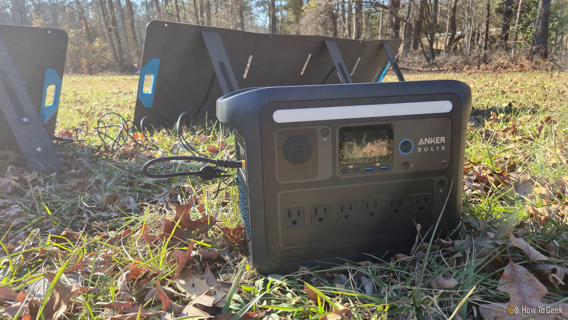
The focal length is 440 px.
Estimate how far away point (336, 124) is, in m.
0.63
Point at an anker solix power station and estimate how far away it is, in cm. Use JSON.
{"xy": [346, 167], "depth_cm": 65.2}
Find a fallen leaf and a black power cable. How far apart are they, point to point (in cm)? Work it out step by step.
Fallen leaf: pixel (128, 307), depth ≈ 63.0 cm
Black power cable: pixel (201, 172), depth ≈ 70.5 cm
Offset across the image ≈ 21.4 cm
Depth offset = 70.5 - 63.0 = 7.5 cm
Distance = √(offset across the image² + depth offset²) = √(21.4² + 7.5²) = 22.7 cm
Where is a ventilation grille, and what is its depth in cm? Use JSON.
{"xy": [242, 183], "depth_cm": 70.2}
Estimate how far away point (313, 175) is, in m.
0.65
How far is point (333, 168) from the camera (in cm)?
64.9
